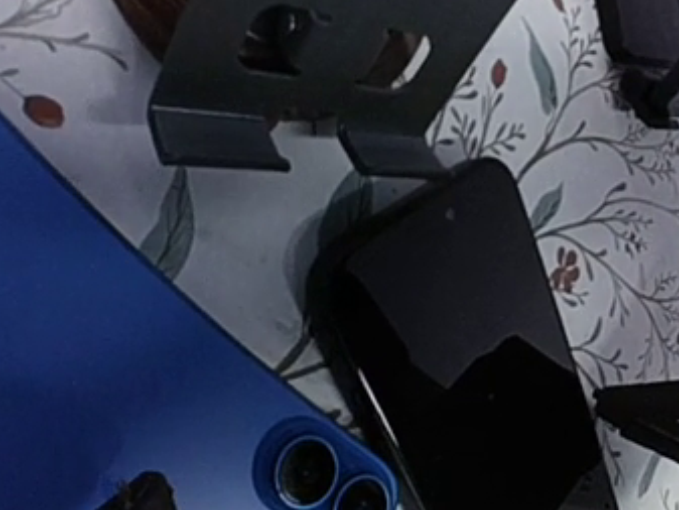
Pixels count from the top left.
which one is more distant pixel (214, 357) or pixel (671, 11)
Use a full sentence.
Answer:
Of the pair pixel (214, 357) and pixel (671, 11), the one farther out is pixel (671, 11).
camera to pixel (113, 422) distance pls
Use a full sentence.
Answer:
Pixel (113, 422) appears at a camera distance of 0.117 meters.
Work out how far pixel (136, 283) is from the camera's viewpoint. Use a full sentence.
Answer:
Measured from the camera, pixel (136, 283) is 0.121 meters away.
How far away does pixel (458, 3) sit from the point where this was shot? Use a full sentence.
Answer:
The depth of pixel (458, 3) is 0.129 meters.
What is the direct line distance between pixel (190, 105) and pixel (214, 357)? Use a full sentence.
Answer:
The 3D distance between pixel (190, 105) and pixel (214, 357) comes to 0.047 meters.
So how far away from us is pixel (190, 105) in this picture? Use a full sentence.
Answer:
As far as I can tell, pixel (190, 105) is 0.123 meters from the camera.
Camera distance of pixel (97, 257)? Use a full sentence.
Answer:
In camera coordinates, pixel (97, 257) has a depth of 0.117 meters.
